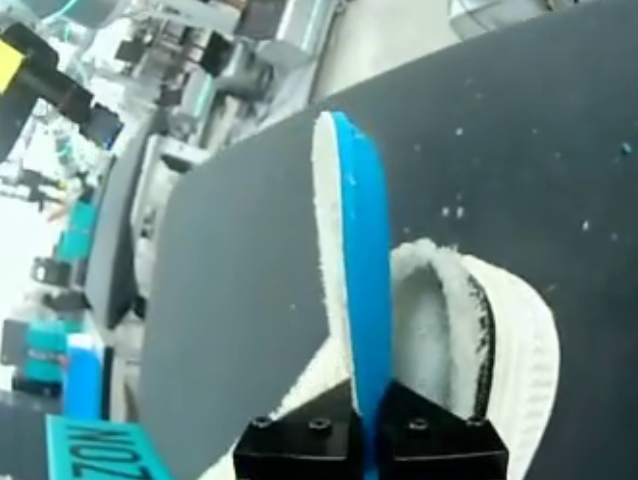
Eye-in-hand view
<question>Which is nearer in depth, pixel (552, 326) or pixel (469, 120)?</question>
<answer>Pixel (552, 326), I think.</answer>
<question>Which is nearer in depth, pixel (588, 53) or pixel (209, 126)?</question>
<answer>Pixel (588, 53), I think.</answer>
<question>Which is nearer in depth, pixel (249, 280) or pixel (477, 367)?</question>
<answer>Pixel (477, 367), I think.</answer>
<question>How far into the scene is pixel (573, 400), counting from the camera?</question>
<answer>It's 12.1 centimeters away.</answer>
